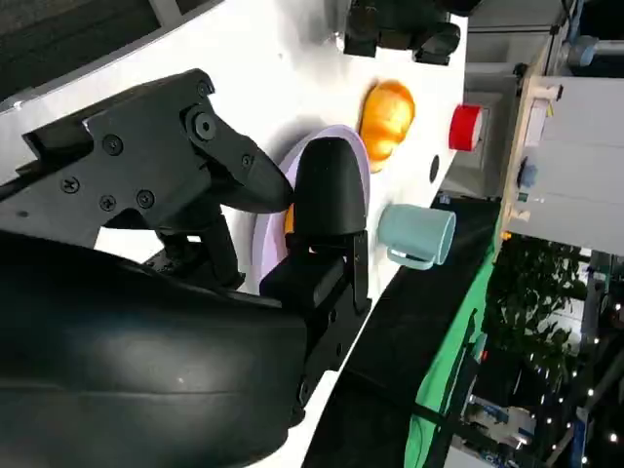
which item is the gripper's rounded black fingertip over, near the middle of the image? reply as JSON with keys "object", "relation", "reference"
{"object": "gripper fingertip", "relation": "over", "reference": "purple plate"}
How much more depth does the spot at pixel 486,79 have than the mug at 416,234 in centimetres?
Approximately 137.5 cm.
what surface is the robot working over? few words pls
a white tabletop
Which is nearer to us in this shot, the spot at pixel 340,415 or the spot at pixel 1,144?
The spot at pixel 1,144.
Depth to the table at 429,109, please. Measure in centimetres.
Approximately 63.6 cm.
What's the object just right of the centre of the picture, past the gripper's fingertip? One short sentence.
It's a light teal mug with a handle.
